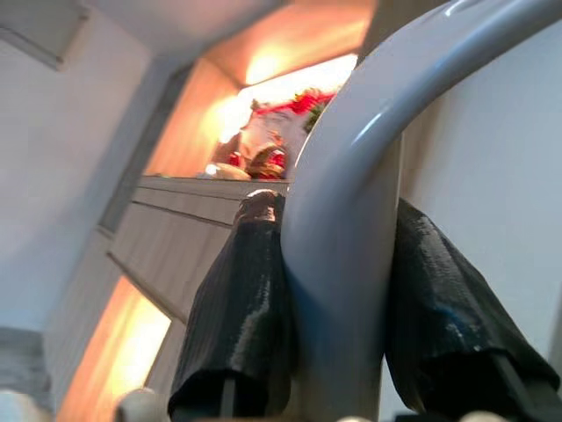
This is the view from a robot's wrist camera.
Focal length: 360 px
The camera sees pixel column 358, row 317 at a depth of 6.7 centimetres.
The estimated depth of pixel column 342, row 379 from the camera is 6.9 centimetres.
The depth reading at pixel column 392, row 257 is 6.6 centimetres.
